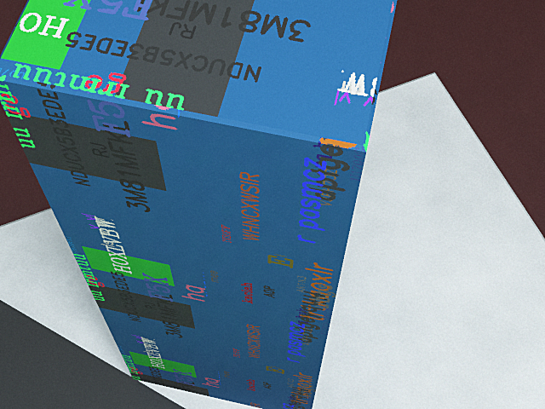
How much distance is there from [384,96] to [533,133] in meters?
1.01

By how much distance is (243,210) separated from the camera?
177mm

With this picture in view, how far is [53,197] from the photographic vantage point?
0.635 ft

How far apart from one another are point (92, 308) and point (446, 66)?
115.7 cm

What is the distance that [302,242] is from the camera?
18.4cm

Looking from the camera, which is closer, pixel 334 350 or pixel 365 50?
pixel 365 50

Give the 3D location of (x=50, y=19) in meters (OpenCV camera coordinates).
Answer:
(-0.044, -0.037, 0.160)

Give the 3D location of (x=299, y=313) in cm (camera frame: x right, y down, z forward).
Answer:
(0.7, 3.0, 22.3)

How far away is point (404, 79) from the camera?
1384 millimetres

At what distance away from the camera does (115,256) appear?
8.57 inches

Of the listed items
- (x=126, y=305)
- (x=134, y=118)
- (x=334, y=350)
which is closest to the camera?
(x=134, y=118)

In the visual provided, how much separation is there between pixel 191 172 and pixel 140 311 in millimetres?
96

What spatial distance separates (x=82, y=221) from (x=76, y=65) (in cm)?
5.8

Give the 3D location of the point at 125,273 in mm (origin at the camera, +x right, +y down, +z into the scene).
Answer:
(-41, 20, 227)

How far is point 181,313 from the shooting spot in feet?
0.81

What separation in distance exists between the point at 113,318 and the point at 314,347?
6.8 centimetres

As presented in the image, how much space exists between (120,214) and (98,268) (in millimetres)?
40

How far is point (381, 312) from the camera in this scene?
345mm

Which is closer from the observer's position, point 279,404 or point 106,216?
point 106,216

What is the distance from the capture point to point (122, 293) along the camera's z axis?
0.792ft

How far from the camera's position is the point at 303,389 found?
0.29 m

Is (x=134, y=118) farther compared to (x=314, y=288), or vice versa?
(x=314, y=288)

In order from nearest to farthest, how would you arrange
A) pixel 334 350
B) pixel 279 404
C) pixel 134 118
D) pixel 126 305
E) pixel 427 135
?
pixel 134 118 < pixel 126 305 < pixel 279 404 < pixel 334 350 < pixel 427 135
